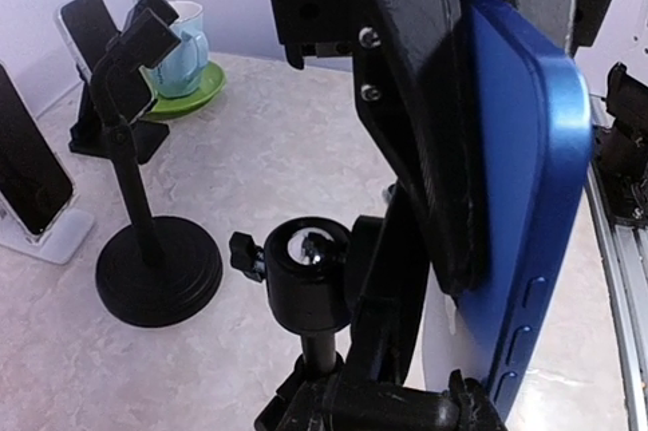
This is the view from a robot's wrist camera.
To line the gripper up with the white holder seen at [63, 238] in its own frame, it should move 11.8 inches to the left and 5.3 inches down.
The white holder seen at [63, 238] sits 16.0 inches from the gripper's fingertips.
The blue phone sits 2.9 inches from the gripper's fingertips.
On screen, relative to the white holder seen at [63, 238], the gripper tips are lower.
